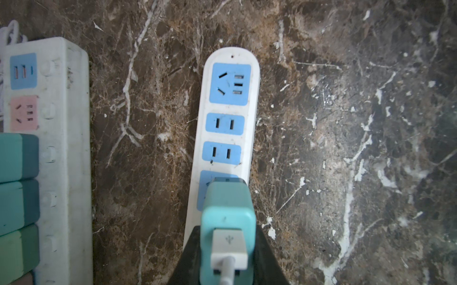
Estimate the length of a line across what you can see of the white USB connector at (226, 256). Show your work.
Real span ≈ 1.3 cm
Opposite edges: (210, 256), (247, 257)
Span in the image = √((247 - 210)² + (257 - 256)²) = 37 px
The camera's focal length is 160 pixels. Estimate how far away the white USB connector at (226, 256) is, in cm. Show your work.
Depth = focal length × real span / span in the image = 160 × 1.3 / 37 = 5.6 cm
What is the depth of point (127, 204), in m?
0.18
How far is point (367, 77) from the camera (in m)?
0.15
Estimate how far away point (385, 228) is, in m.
0.15
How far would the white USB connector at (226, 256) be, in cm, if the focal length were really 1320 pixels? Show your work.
Depth = focal length × real span / span in the image = 1320 × 1.3 / 37 = 46.4 cm
